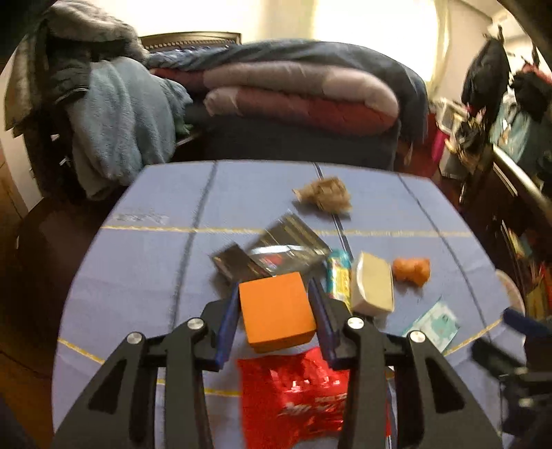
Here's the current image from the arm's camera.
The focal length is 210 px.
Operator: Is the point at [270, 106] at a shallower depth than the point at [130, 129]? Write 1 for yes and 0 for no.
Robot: 0
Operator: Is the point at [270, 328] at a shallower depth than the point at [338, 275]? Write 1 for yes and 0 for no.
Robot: 1
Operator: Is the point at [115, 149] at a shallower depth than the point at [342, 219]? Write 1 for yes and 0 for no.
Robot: 0
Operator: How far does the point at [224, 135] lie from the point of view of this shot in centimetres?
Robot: 61.0 centimetres
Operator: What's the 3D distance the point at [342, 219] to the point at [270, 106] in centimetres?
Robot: 39.1 centimetres
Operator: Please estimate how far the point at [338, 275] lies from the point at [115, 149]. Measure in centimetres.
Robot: 47.2 centimetres
